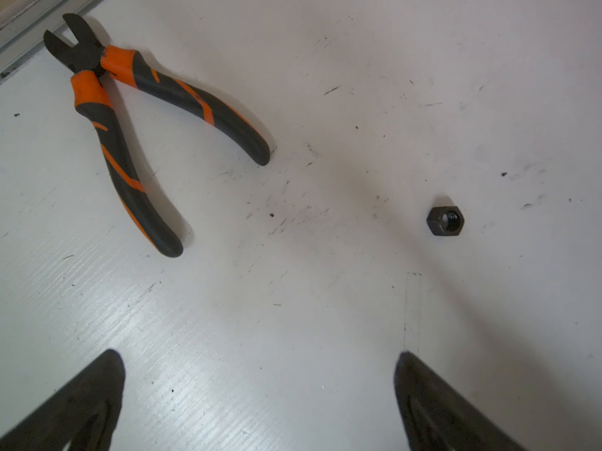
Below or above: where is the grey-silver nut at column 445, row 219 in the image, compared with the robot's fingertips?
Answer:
Above.
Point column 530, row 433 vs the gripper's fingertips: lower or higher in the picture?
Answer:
Lower.
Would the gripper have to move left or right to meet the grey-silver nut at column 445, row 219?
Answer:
Right.
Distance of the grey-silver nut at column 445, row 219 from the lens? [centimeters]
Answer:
20.4 centimeters.
